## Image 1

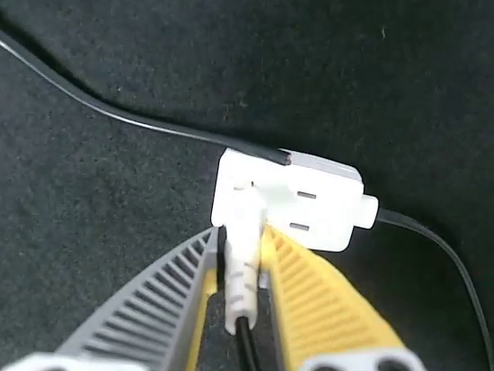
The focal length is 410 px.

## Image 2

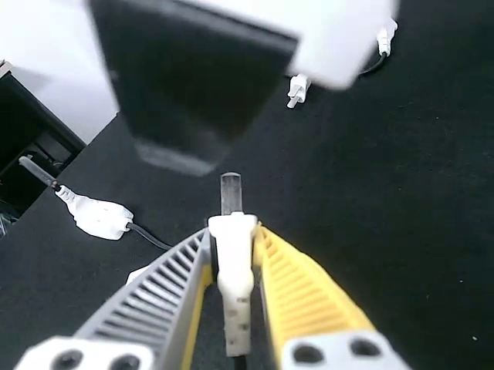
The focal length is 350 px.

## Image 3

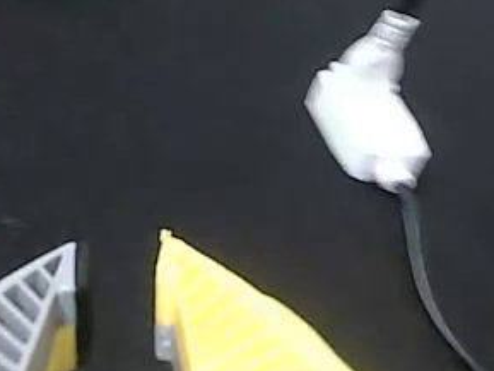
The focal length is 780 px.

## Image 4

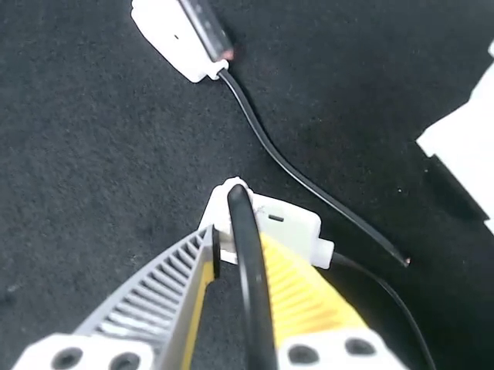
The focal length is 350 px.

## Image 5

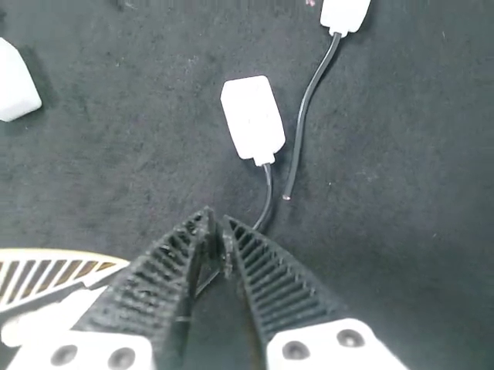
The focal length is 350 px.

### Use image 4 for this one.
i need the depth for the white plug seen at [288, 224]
Estimated at 13.7 cm.

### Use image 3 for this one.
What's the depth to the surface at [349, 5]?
Close to 41.3 cm.

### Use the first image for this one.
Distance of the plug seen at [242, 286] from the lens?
The depth is 11.5 cm.

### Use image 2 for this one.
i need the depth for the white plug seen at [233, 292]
Approximately 10.7 cm.

